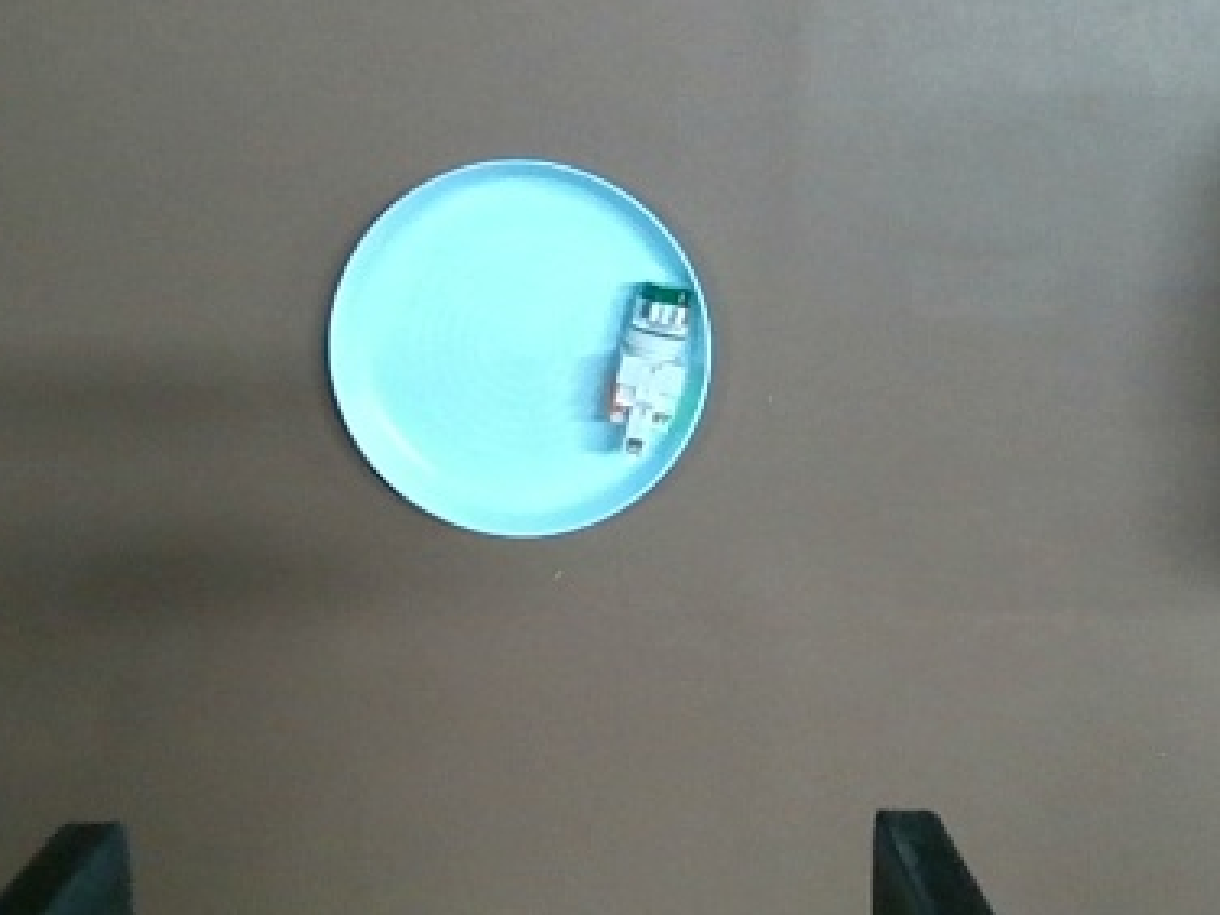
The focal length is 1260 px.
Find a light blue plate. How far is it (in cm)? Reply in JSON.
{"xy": [481, 306], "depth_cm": 61.9}
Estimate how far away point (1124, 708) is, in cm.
65.1
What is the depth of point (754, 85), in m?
0.598
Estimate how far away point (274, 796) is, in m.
0.676
